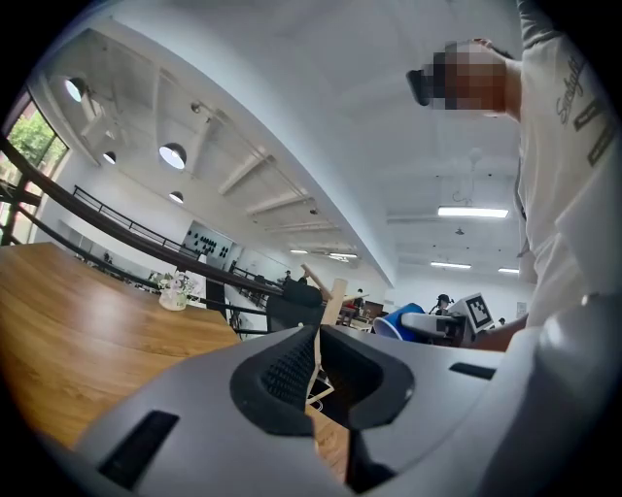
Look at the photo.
Operator: Which object lies further away from the lens, the spot at column 309, row 217 or the spot at column 275, row 230?
Robot: the spot at column 275, row 230
Operator: Which object lies further away from the lens, the spot at column 209, row 131 or the spot at column 293, row 169?
Robot: the spot at column 209, row 131
Operator: Which object lies further away from the lens, the spot at column 439, row 203 or the spot at column 331, row 192?
Robot: the spot at column 439, row 203
Operator: The spot at column 293, row 169 and the spot at column 439, row 203: distance? In meters, please.
Robot: around 3.29 meters
Operator: the depth at the spot at column 255, row 215? In meters, please.
Robot: around 6.65 meters
